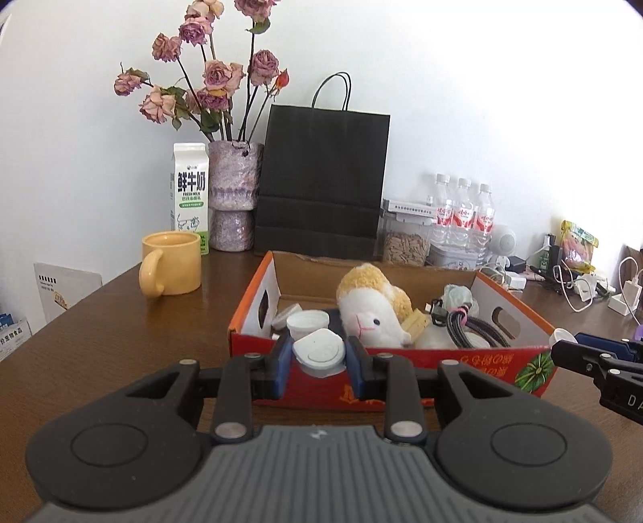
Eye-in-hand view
nearer the camera, the point at (194, 475) or the point at (359, 384) - the point at (194, 475)
camera range to the point at (166, 266) - 0.387m
measured depth of the point at (451, 413) - 0.071m
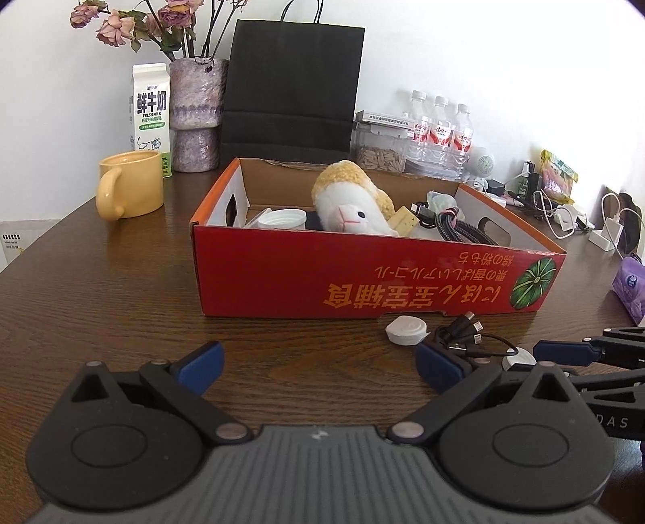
nearer the camera, the point at (345, 340) or the point at (266, 416) - the point at (266, 416)
camera range to the point at (384, 205) - 0.295m
measured depth of the point at (147, 258) - 0.265m
